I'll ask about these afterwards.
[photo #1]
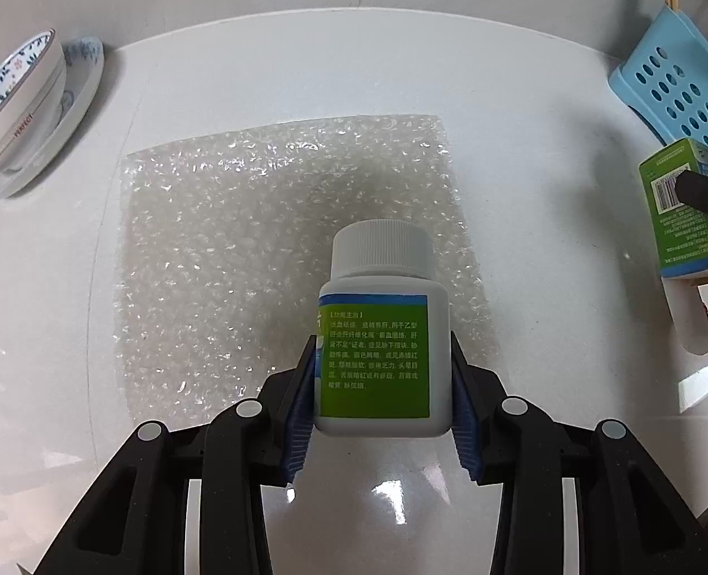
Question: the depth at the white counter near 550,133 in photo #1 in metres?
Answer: 0.22 m

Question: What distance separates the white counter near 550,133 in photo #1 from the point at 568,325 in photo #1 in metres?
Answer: 0.16 m

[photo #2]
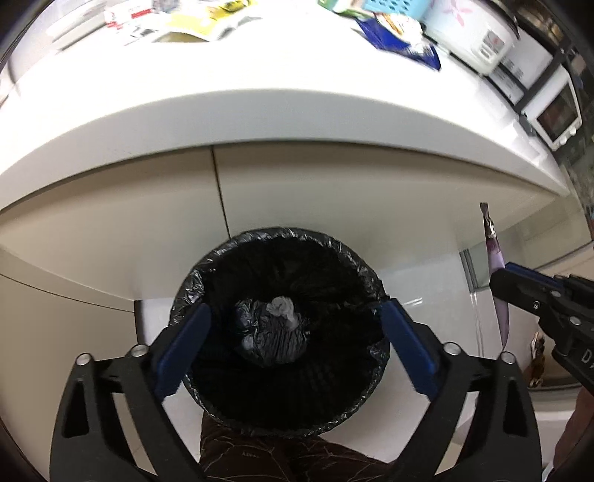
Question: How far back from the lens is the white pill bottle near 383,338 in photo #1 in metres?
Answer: 0.09 m

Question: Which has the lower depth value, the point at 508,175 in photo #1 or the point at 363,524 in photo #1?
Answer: The point at 363,524 in photo #1

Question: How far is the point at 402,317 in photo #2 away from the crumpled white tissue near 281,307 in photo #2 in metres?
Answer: 0.42 m

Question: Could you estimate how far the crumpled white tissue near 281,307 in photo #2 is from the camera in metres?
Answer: 0.49 m

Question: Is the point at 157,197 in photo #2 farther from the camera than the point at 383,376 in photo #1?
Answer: Yes

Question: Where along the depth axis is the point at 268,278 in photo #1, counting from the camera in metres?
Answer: 0.19 m

